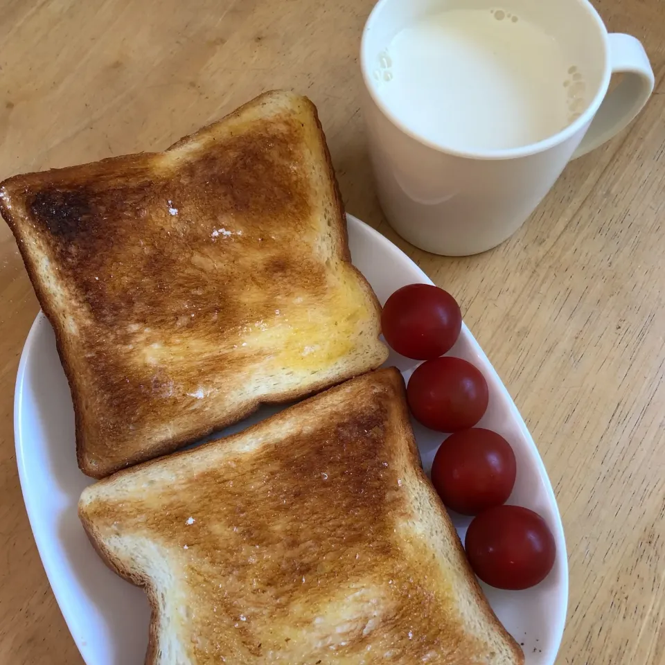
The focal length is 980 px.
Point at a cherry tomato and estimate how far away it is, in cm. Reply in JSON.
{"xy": [510, 547], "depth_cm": 30.7}
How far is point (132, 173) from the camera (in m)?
0.346
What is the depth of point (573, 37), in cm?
31.8
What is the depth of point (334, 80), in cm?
39.6
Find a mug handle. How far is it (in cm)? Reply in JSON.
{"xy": [623, 93], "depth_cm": 32.7}
